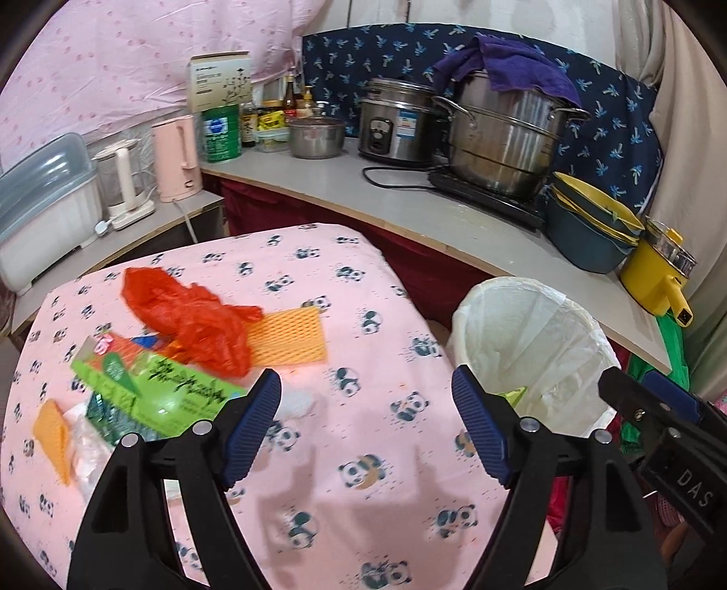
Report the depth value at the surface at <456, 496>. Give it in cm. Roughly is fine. ~17 centimeters
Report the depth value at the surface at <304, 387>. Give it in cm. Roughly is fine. ~25 centimeters
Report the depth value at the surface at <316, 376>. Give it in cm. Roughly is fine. ~26 centimeters
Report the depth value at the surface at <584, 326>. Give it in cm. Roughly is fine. ~31 centimeters
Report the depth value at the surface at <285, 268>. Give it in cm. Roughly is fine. ~38 centimeters
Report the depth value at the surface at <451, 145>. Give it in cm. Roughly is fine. ~56 centimeters
